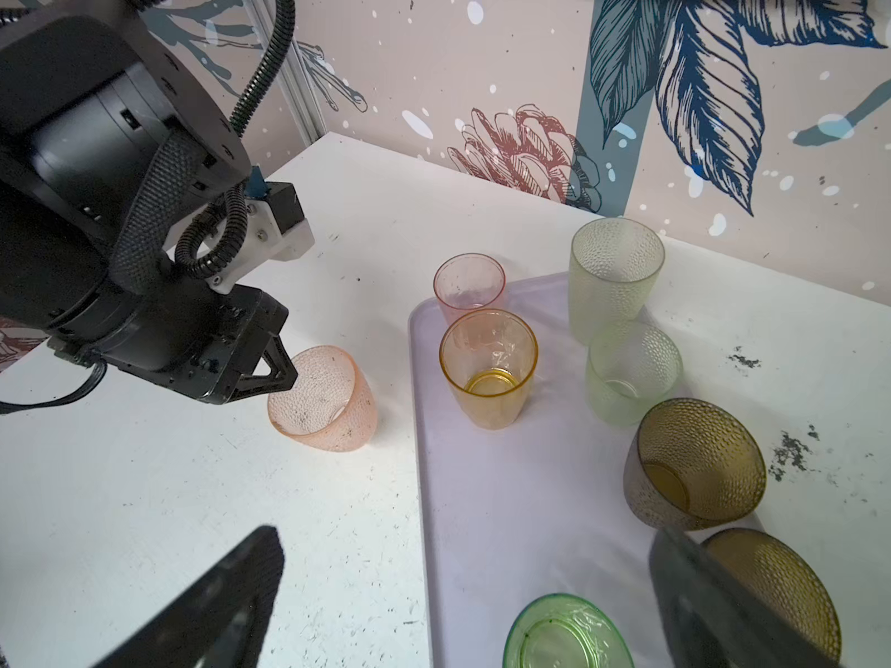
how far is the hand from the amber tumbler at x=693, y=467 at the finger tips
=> 291 millimetres
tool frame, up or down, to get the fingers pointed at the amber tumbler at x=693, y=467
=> down
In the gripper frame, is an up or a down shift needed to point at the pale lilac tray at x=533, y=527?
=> down
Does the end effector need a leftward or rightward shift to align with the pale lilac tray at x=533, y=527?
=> right
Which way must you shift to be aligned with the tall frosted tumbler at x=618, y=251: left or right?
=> right
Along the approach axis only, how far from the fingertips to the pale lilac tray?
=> 154 millimetres
